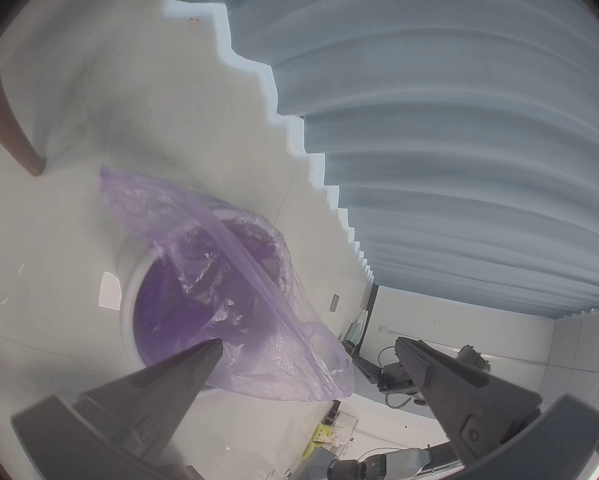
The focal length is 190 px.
Please tell me the depth of the spot at pixel (x=202, y=125) as seen from the camera. Report lengths in centimeters. Digits only.

35.0

Give the depth of the spot at pixel (x=240, y=196) relative to the camera. Report lengths in centimeters. Digits only.

48.6

Is the spot at pixel (x=350, y=344) farther from the camera than the spot at pixel (x=334, y=196)?

yes

what is distance of the spot at pixel (x=375, y=161) to the camera
Report lengths in centimeters. Digits only.

62.5

Which sits further from the lens, the spot at pixel (x=432, y=296) or the spot at pixel (x=282, y=225)?

spot at pixel (x=432, y=296)

